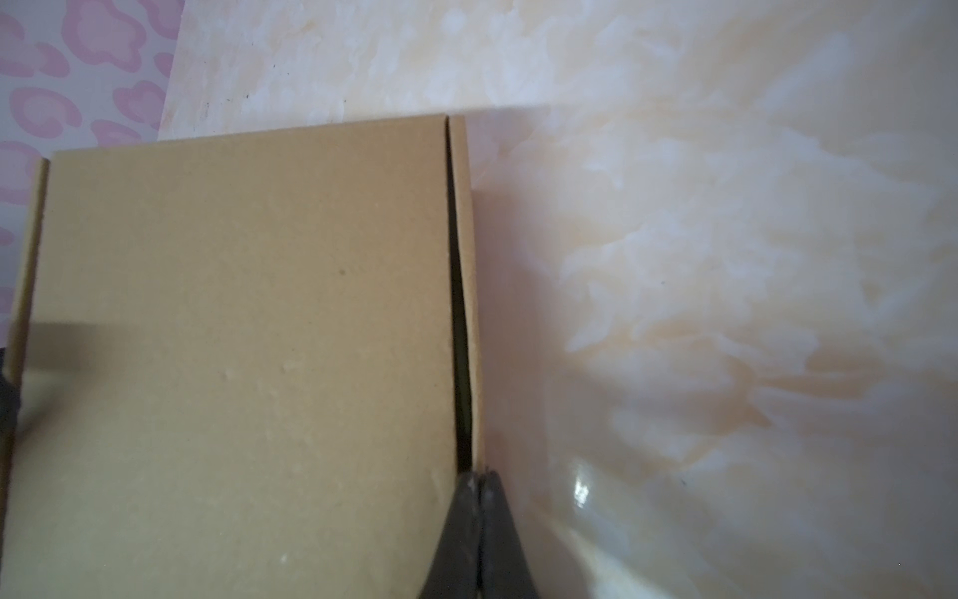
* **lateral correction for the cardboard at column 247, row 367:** Left.
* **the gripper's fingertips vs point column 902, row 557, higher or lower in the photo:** Higher.
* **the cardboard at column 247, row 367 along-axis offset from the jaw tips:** 4cm.
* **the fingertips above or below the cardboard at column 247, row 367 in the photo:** Below.
